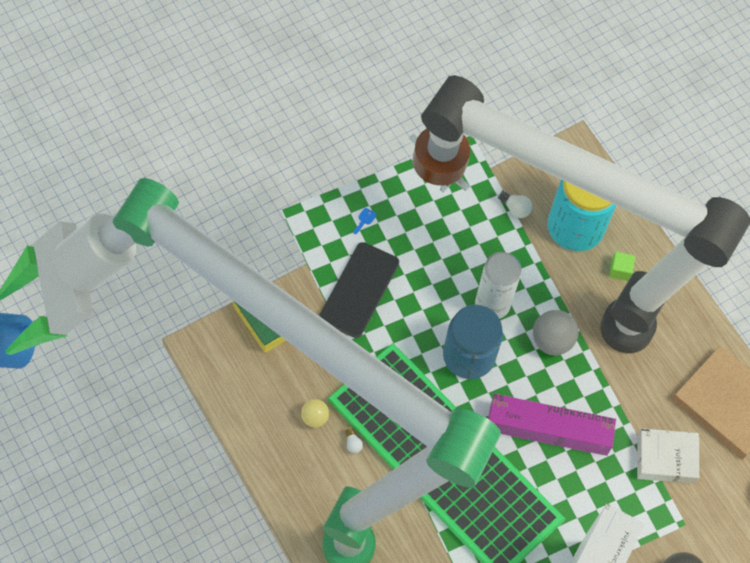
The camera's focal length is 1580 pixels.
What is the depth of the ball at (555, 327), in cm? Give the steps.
Actual span ≈ 6.5 cm
Endpoints: (555, 310), (555, 354)
Span in the image = 354 − 310 = 44 px
Distance = focal length × actual span ÷ span in the image = 1580 × 6.5 ÷ 44 = 233.4 cm
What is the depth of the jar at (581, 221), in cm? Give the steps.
Actual span ≈ 8.6 cm
Endpoints: (551, 208), (604, 232)
Span in the image = √((604 − 551)² + (232 − 208)²) = 58 px
Distance = focal length × actual span ÷ span in the image = 1580 × 8.6 ÷ 58 = 234.3 cm
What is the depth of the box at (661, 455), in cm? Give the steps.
Actual span ≈ 8.7 cm
Endpoints: (637, 453), (698, 458)
Span in the image = √((698 − 637)² + (458 − 453)²) = 61 px
Distance = focal length × actual span ÷ span in the image = 1580 × 8.7 ÷ 61 = 225.3 cm
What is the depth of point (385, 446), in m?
2.254
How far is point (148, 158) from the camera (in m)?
3.179
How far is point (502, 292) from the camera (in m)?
2.262
